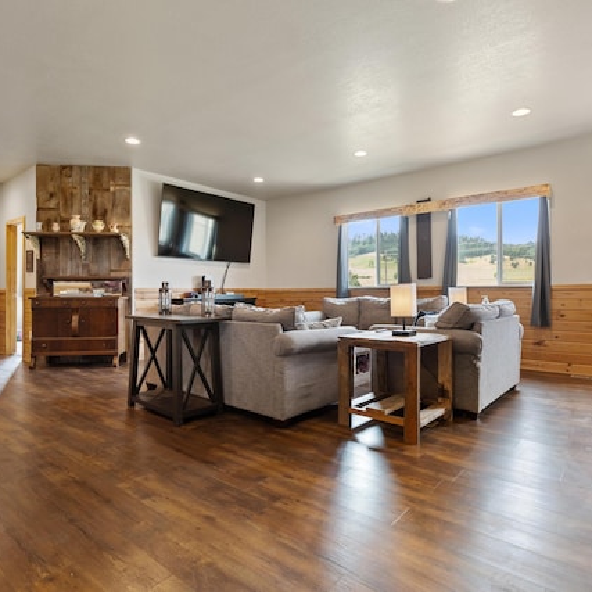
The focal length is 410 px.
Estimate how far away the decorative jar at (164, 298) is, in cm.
380.1
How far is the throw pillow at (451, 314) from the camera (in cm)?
319.0
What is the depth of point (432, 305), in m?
4.992
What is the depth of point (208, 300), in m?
3.369
